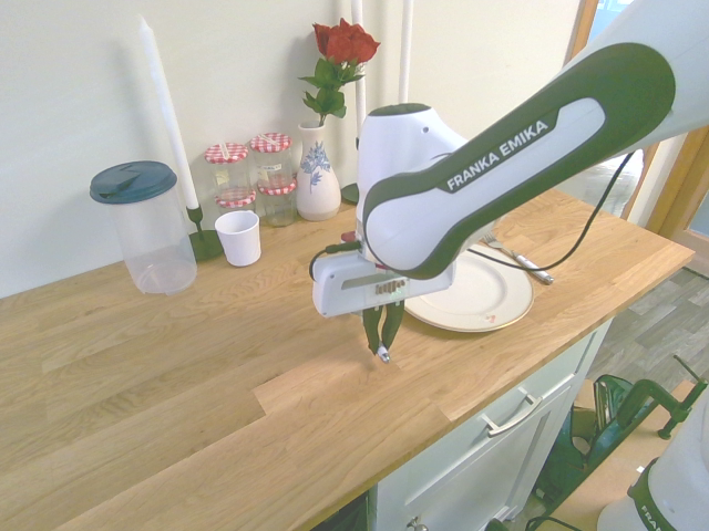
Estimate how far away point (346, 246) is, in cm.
53.3
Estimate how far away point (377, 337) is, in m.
0.624
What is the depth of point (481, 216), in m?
0.337
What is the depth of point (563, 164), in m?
0.295
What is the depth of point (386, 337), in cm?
63.7
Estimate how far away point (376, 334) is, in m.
0.619
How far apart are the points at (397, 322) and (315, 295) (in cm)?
13.6
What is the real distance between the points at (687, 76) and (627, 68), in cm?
3.6
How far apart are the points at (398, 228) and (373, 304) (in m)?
0.225
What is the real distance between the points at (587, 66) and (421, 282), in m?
0.353
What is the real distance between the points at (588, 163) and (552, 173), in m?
0.023
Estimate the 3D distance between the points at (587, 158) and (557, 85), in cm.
5.2
